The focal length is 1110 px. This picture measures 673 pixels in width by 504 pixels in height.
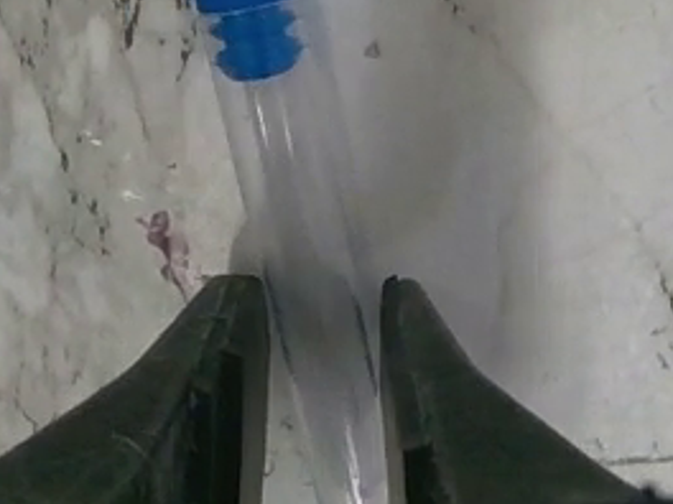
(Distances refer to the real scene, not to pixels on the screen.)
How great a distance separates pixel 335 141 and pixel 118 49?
0.031 metres

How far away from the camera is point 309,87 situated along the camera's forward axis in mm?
143

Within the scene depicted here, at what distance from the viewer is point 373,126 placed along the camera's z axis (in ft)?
0.474

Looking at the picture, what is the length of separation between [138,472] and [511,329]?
79mm

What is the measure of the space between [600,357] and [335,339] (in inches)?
1.44

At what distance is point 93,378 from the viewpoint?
0.162 metres

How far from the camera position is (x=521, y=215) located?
0.147 metres

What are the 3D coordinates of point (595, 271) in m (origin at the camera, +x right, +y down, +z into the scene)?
(0.035, 0.002, 0.148)

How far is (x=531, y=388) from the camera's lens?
6.12 inches

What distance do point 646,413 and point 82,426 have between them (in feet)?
0.292

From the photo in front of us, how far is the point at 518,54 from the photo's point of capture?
139 mm

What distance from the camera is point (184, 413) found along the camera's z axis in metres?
0.097

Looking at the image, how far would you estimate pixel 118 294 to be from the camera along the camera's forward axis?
0.157 meters

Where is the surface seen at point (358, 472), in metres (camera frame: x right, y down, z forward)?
(0.003, 0.031, 0.162)

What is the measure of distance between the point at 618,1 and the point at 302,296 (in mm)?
57

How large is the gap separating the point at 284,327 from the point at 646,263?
0.050m

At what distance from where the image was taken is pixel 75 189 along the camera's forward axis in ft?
0.499

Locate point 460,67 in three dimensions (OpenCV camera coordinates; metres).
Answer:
(0.016, -0.024, 0.141)
